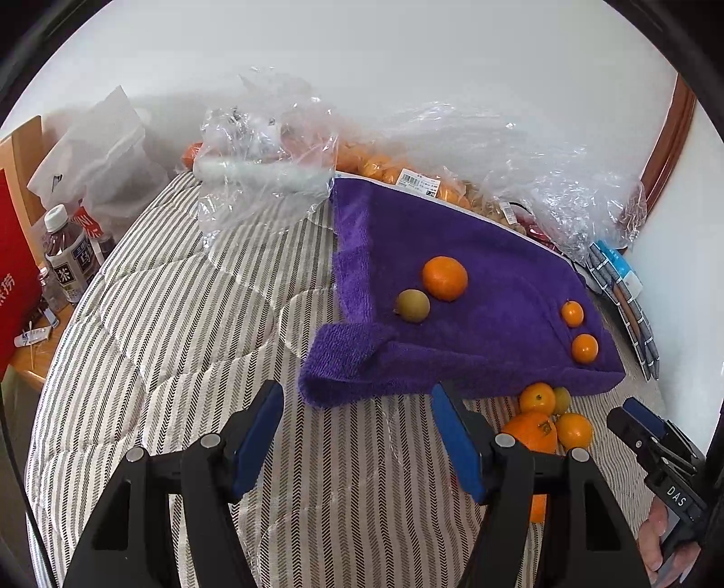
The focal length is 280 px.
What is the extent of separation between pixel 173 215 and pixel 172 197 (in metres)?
0.041

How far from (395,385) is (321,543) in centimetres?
10.2

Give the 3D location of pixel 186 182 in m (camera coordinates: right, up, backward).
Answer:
(-0.208, 0.159, -0.264)

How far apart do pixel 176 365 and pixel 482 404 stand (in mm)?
211

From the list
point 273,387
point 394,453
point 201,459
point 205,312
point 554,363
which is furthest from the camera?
point 554,363

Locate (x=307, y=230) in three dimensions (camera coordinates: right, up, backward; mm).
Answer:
(-48, 79, -256)

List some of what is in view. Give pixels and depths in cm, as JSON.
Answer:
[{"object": "striped bed", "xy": [150, 343], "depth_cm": 14.4}, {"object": "purple towel", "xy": [457, 267], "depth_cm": 22.2}]

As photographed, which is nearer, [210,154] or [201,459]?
[201,459]

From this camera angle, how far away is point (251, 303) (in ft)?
0.616

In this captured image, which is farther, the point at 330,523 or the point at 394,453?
the point at 394,453

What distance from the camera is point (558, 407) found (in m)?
0.178

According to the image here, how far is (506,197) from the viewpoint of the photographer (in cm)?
35.8

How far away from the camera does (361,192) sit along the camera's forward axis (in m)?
0.259

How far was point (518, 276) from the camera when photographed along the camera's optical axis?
0.988ft

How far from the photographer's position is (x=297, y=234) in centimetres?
24.8

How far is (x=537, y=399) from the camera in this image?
166mm

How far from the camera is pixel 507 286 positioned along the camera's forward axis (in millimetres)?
280

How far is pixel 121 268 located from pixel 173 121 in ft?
1.121
